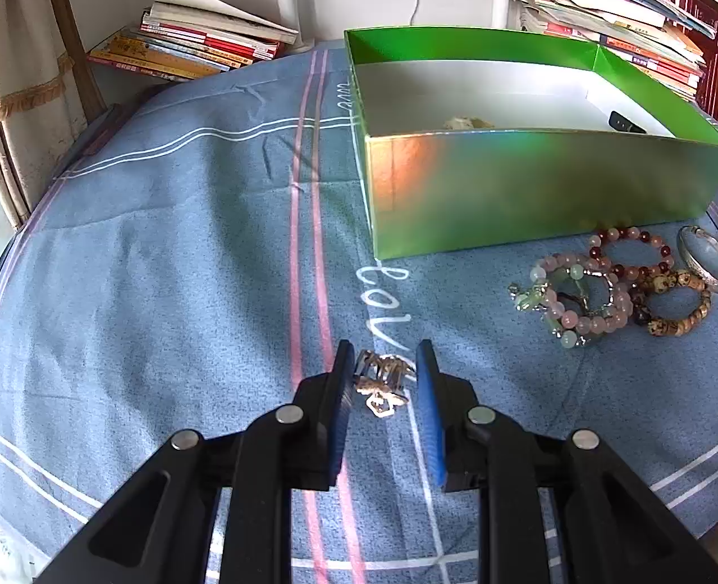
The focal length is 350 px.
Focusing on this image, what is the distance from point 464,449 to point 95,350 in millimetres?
204

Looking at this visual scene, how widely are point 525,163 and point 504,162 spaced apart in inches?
0.43

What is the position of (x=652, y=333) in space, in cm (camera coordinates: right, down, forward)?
(15.2, 2.6, 13.2)

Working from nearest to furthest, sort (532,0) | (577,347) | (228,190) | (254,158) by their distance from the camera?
1. (577,347)
2. (228,190)
3. (254,158)
4. (532,0)

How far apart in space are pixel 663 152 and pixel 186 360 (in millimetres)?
277

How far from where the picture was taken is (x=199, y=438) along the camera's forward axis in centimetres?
7.1

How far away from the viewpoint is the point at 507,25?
1.333 feet

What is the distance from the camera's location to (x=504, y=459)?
0.203 ft

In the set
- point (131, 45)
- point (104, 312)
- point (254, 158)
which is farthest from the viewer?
point (131, 45)

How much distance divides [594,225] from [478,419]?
162 mm

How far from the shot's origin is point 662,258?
160 mm

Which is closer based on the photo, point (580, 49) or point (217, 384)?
point (217, 384)

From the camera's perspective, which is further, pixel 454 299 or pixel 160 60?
pixel 160 60

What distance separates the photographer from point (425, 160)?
128 millimetres

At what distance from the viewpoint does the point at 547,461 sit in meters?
0.07

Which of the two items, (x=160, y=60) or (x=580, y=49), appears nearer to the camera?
(x=580, y=49)

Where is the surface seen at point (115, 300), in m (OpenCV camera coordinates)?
(-0.157, 0.009, 0.182)

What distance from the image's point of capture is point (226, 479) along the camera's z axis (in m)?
0.07

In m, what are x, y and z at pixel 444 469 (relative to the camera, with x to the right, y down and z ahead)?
(0.018, 0.040, 0.068)

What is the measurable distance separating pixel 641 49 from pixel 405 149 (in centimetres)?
47.5

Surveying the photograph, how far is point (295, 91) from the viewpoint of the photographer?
1.056 feet

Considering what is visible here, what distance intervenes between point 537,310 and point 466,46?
0.819 ft

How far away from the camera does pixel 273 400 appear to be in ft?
0.47
